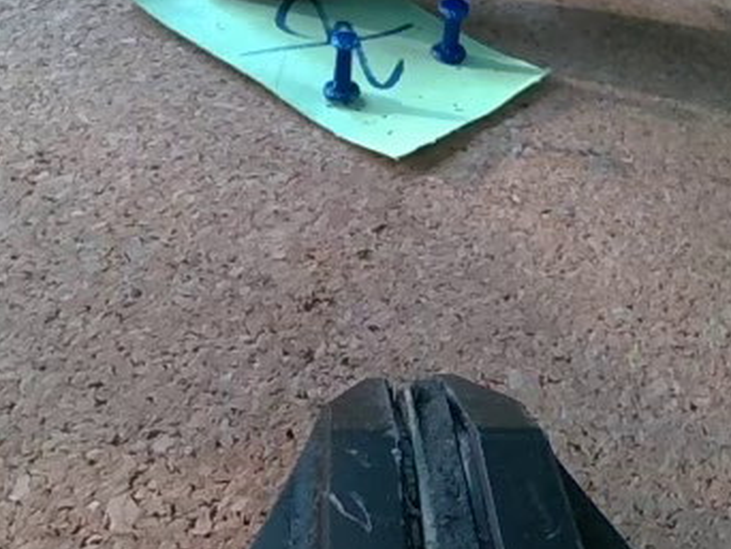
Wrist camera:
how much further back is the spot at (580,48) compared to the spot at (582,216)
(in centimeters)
4.8 centimetres
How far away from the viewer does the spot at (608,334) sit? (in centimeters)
13.3 centimetres
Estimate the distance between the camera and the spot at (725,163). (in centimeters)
17.6 centimetres
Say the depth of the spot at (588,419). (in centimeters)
11.9 centimetres
